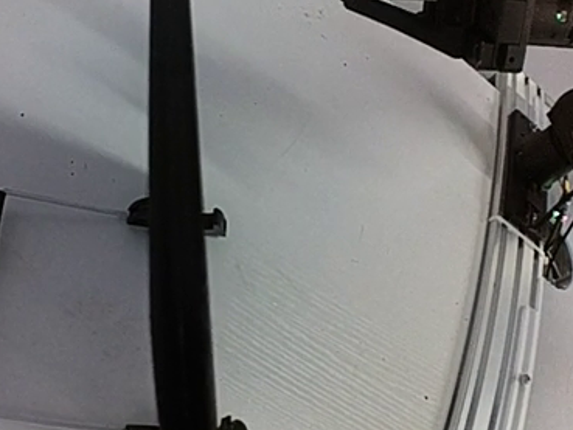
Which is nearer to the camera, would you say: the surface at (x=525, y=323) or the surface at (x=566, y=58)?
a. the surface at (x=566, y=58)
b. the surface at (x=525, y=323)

b

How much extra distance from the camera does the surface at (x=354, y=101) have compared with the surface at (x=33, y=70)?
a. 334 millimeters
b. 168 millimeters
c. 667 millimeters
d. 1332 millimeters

b

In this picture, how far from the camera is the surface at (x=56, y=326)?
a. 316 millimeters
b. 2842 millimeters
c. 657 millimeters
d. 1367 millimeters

a

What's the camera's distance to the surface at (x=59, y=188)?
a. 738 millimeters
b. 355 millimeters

b

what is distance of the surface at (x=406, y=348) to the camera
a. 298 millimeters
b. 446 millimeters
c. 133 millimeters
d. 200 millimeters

b

